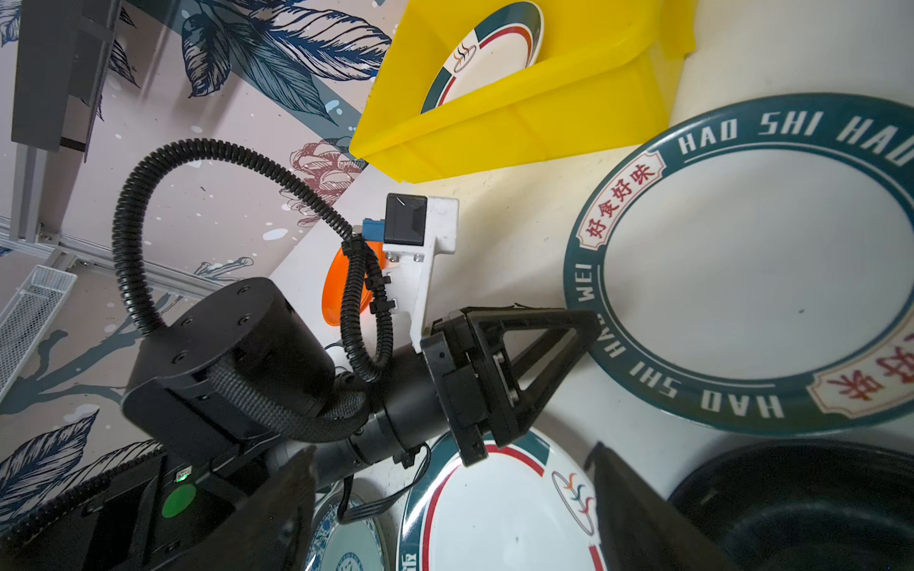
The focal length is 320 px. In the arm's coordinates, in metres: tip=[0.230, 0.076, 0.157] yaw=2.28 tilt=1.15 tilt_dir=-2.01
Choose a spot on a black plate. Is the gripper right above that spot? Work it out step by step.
Black plate: at (801, 504)
Where the gripper would land: (627, 473)
Error right in the picture ~ 0.070 m
Error up in the picture ~ -0.011 m
Picture right, in the arm's axes = (cos(yaw), sin(yaw)) = (cos(2.28), sin(2.28)) = (-0.651, 0.759)
Picture up, in the arm's axes = (-sin(yaw), cos(yaw)) = (-0.759, -0.651)
Move = error right * picture right + error up * picture up = 0.070 * (-0.651, 0.759) + (-0.011) * (-0.759, -0.651) = (-0.037, 0.060) m
Target = tip + move = (0.230, 0.076) + (-0.037, 0.060) = (0.193, 0.136) m
Distance to move = sqrt((-0.037)**2 + 0.060**2) = 0.070 m
Lined up (within 0.02 m)? 0.070 >= 0.02, so no
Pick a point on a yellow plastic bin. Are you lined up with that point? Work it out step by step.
Yellow plastic bin: at (588, 102)
Where the gripper would land: (627, 473)
Error right in the picture ~ 0.047 m, after correcting for the viewing angle (in raw pixels, the point is left of the landing spot)
Error up in the picture ~ 0.217 m
Picture right, in the arm's axes = (cos(yaw), sin(yaw)) = (cos(2.28), sin(2.28)) = (-0.651, 0.759)
Picture up, in the arm's axes = (-sin(yaw), cos(yaw)) = (-0.759, -0.651)
Move = error right * picture right + error up * picture up = 0.047 * (-0.651, 0.759) + 0.217 * (-0.759, -0.651) = (-0.195, -0.106) m
Target = tip + move = (0.230, 0.076) + (-0.195, -0.106) = (0.035, -0.030) m
Distance to move = sqrt((-0.195)**2 + (-0.106)**2) = 0.222 m
Lined up (within 0.02 m)? 0.222 >= 0.02, so no
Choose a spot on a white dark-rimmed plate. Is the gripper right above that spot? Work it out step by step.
White dark-rimmed plate: at (506, 512)
Where the gripper would land: (627, 473)
Error right in the picture ~ -0.086 m
Error up in the picture ~ -0.022 m
Picture right, in the arm's axes = (cos(yaw), sin(yaw)) = (cos(2.28), sin(2.28)) = (-0.651, 0.759)
Picture up, in the arm's axes = (-sin(yaw), cos(yaw)) = (-0.759, -0.651)
Move = error right * picture right + error up * picture up = -0.086 * (-0.651, 0.759) + (-0.022) * (-0.759, -0.651) = (0.073, -0.051) m
Target = tip + move = (0.230, 0.076) + (0.073, -0.051) = (0.303, 0.025) m
Distance to move = sqrt(0.073**2 + (-0.051)**2) = 0.089 m
Lined up (within 0.02 m)? 0.089 >= 0.02, so no
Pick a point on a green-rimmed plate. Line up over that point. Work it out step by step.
Green-rimmed plate: at (740, 251)
Where the gripper would land: (627, 473)
Error right in the picture ~ 0.089 m
Error up in the picture ~ 0.105 m
Picture right, in the arm's axes = (cos(yaw), sin(yaw)) = (cos(2.28), sin(2.28)) = (-0.651, 0.759)
Picture up, in the arm's axes = (-sin(yaw), cos(yaw)) = (-0.759, -0.651)
Move = error right * picture right + error up * picture up = 0.089 * (-0.651, 0.759) + 0.105 * (-0.759, -0.651) = (-0.138, -0.001) m
Target = tip + move = (0.230, 0.076) + (-0.138, -0.001) = (0.092, 0.075) m
Distance to move = sqrt((-0.138)**2 + (-0.001)**2) = 0.138 m
Lined up already (within 0.02 m)? 0.138 >= 0.02, so no
